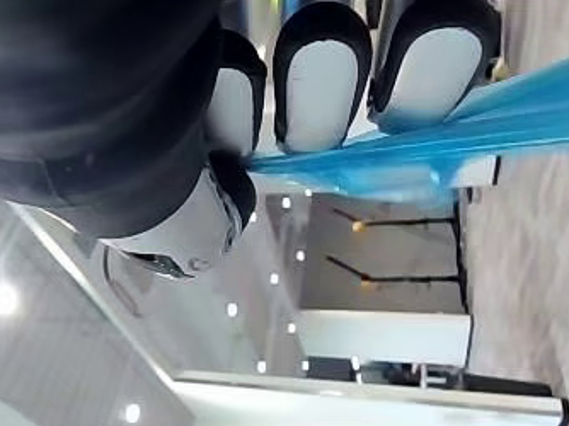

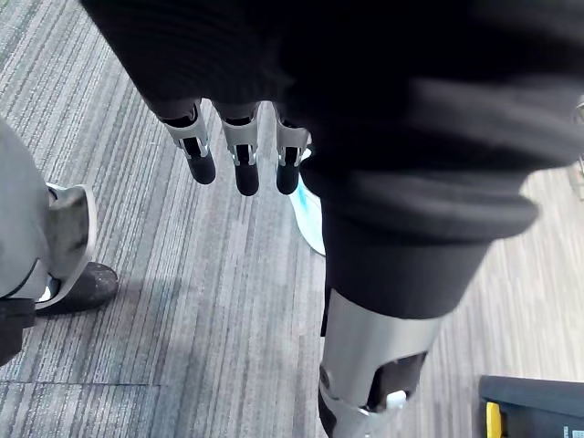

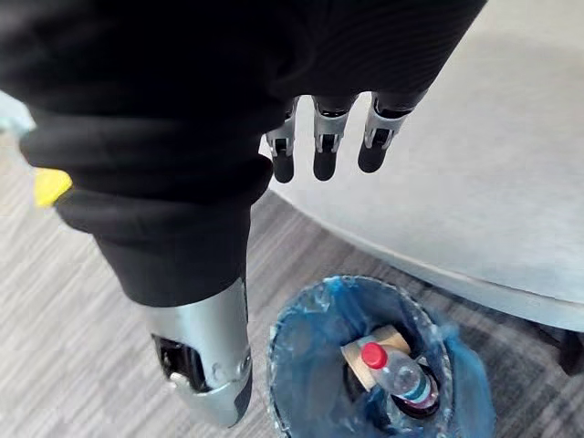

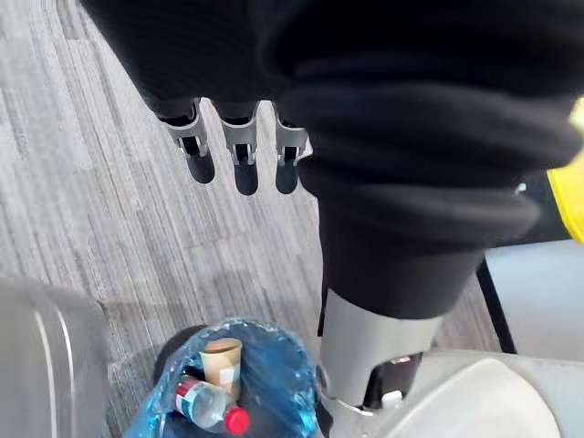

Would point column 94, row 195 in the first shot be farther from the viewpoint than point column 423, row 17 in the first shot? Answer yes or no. no
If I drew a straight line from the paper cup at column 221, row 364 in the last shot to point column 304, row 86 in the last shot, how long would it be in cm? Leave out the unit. 52.4
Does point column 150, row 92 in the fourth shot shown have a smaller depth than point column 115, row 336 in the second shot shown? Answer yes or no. yes
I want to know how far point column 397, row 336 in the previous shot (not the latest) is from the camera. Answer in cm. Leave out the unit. 39.3
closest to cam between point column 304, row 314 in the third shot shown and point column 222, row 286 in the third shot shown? point column 222, row 286 in the third shot shown
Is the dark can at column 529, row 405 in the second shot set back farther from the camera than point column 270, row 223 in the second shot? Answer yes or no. yes
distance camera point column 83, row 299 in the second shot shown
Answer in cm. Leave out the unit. 34.5
